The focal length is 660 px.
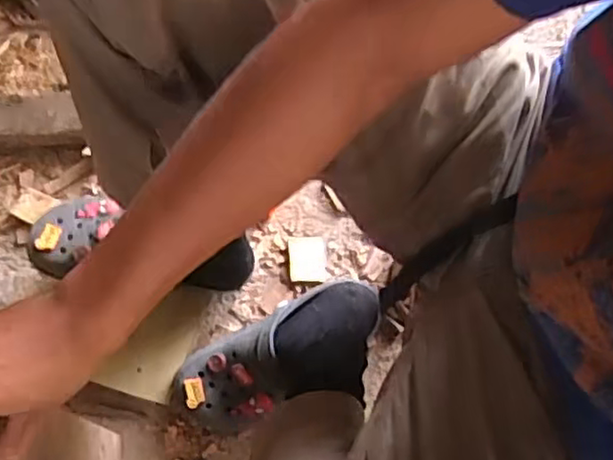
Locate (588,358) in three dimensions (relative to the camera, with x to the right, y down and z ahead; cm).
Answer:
(16.4, 7.5, 38.2)

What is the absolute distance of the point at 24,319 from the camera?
1.402 ft

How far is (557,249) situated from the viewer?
36.0cm

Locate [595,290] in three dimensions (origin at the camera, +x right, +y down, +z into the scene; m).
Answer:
(0.143, 0.030, 0.327)

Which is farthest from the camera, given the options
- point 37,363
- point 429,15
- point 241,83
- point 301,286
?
point 301,286

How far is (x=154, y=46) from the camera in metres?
0.42

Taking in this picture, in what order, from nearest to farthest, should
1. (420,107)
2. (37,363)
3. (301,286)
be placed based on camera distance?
(37,363), (420,107), (301,286)

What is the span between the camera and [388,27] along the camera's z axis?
0.33 meters

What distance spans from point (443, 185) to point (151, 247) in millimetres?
217

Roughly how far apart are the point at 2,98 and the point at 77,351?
0.65m

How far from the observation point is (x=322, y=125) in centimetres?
37.0

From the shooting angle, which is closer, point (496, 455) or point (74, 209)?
point (496, 455)

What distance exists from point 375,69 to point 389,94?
21 mm

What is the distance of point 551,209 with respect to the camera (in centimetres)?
38.7

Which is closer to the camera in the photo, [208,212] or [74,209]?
[208,212]

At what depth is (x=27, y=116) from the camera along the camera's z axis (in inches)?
34.99

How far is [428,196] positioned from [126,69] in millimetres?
234

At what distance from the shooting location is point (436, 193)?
1.615 feet

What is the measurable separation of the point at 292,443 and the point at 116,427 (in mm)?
292

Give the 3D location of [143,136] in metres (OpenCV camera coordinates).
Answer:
(-0.127, -0.073, 0.525)

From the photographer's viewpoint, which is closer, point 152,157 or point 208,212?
point 208,212

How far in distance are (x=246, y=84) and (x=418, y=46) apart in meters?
0.10

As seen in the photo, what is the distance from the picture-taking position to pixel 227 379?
2.432ft
